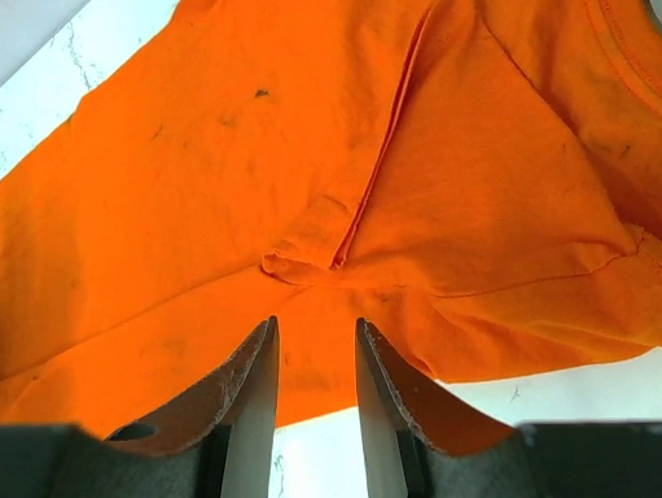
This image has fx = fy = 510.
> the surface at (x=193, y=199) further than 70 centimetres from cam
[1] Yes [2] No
[2] No
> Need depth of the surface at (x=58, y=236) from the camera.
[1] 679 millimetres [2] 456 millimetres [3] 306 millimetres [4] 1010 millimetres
[2] 456 millimetres
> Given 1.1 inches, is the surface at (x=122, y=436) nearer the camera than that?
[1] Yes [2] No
[2] No
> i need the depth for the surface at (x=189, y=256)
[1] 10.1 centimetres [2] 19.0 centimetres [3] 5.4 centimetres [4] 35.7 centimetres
[4] 35.7 centimetres
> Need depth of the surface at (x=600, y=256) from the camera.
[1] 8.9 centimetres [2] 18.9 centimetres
[2] 18.9 centimetres
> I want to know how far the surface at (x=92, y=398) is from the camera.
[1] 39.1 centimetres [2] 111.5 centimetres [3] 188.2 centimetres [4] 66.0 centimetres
[1] 39.1 centimetres
